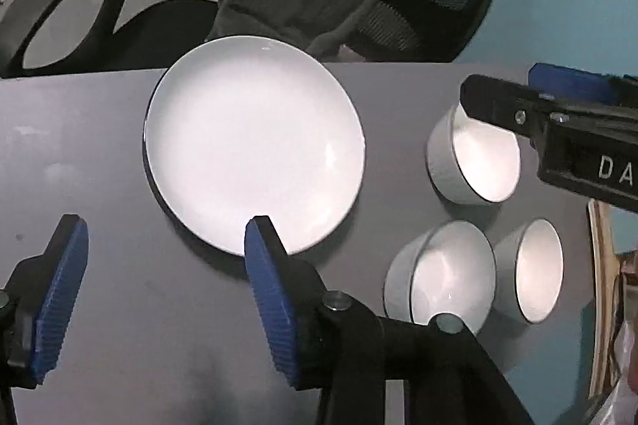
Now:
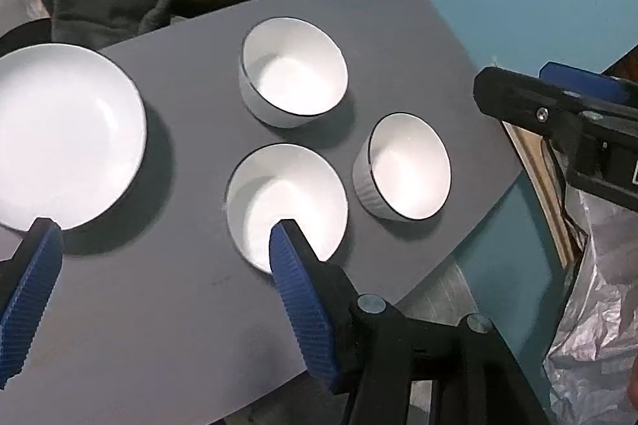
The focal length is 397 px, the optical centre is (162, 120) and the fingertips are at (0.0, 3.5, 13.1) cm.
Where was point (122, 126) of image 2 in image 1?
[340, 160]
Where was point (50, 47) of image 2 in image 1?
[277, 45]
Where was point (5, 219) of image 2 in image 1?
[187, 219]
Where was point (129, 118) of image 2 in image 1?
[348, 154]
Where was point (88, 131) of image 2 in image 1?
[299, 152]
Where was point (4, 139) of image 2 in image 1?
[204, 130]
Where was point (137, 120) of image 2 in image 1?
[357, 159]
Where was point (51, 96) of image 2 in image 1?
[269, 100]
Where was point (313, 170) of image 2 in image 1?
[480, 255]
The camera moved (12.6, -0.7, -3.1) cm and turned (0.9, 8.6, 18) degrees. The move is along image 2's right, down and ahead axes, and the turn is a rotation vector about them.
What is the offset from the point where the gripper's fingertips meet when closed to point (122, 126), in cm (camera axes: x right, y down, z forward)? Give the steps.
In image 1: (340, 160)
Lens distortion: large, but it mostly cancels out here
Corrected for the turn = (340, 160) rotated by (-0.9, -8.6, -18) degrees = (278, 119)
Disparity in x = 278 - 122 = 156 px
Pixels from centre = 278 - 162 = 116 px
Depth = (focal length · move right - pixels from centre · move ahead) / disparity = (397 · 12.6 - 116 · (-3.1)) / 156 = (5002.2 - (-359.6)) / 156 = 5361.8 / 156 = 34.4 cm
Right of the camera = (x - centre x) · depth / focal length = (122 - 162) · 34.4 / 397 = -3.5 cm
Down from the camera = (y - centre y) · depth / focal length = (126 - 120) · 34.4 / 397 = 0.5 cm
Offset = (right, down, depth) - fingertips = (-3.5, 0.5, 34.4) - (0.0, 3.5, 13.1) = (-3.5, -3.0, 21.3) cm
Would the fingertips close on that exact spot? no
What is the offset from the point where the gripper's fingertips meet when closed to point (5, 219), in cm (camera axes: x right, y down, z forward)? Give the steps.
In image 1: (187, 219)
Lens distortion: too large to triangulate
Estimated depth ≈ 28.0 cm
Right of the camera ≈ -12.0 cm
Down from the camera ≈ 7.6 cm
Offset = (right, down, depth) - fingertips = (-12.0, 7.6, 28.0) - (0.0, 3.5, 13.1) = (-12.0, 4.1, 14.9) cm
Would the fingertips close on that exact spot? no
